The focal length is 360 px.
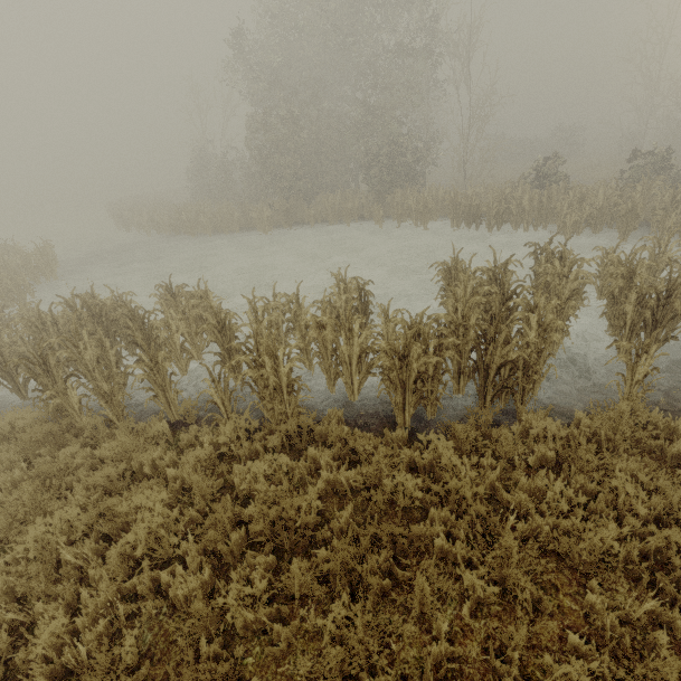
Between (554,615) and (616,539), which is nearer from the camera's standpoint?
(554,615)

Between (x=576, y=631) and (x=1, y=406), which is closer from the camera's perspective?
(x=576, y=631)

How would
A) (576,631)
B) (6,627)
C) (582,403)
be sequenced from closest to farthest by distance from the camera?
(576,631) → (6,627) → (582,403)

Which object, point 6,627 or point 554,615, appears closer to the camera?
point 554,615

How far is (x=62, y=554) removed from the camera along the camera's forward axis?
4.45 m

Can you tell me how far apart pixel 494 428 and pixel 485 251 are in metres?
11.1

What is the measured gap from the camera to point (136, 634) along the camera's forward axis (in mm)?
3553

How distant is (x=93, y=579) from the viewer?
4.25 metres

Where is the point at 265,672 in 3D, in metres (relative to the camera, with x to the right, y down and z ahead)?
(-0.72, 3.19, 3.38)

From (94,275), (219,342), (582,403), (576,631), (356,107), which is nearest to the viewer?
(576,631)

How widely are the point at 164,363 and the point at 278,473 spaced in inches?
120

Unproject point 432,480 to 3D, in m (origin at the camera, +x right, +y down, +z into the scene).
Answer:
(1.31, 2.00, 5.06)

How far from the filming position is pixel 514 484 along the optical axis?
4.84 meters

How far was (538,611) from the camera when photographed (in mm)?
3541

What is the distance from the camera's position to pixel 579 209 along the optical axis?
1434 cm

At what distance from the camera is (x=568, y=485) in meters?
4.38

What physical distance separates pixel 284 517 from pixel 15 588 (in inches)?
131

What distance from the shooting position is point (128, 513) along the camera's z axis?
4.66 metres

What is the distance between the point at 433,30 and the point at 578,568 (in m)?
26.9

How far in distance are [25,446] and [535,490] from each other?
808 cm

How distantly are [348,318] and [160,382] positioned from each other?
3.70 m

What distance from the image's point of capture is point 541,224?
17.1 m

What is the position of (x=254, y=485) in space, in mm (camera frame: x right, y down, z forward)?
(-1197, 2025, 4959)
